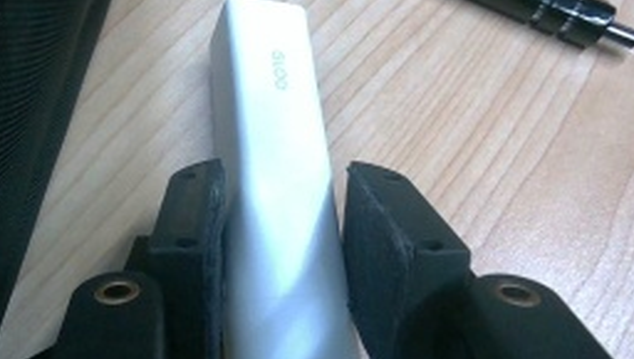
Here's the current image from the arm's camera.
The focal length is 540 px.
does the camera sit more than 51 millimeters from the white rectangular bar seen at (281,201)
yes
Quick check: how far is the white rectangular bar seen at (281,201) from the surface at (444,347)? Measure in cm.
3.6 centimeters
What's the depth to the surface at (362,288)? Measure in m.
0.092 meters
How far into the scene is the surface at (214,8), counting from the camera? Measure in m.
0.147 meters
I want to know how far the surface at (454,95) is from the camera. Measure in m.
0.147 meters
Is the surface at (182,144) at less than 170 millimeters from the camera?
yes
